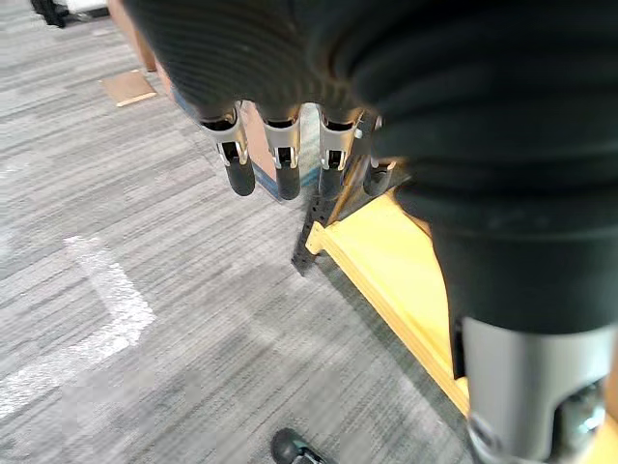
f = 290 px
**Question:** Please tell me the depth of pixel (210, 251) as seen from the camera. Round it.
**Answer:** 61 centimeters.

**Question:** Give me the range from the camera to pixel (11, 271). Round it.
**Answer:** 53 centimeters.

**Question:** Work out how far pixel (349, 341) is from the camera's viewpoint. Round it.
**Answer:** 58 centimeters.

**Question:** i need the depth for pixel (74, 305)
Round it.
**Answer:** 52 centimeters.

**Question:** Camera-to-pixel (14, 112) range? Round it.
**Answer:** 69 centimeters.

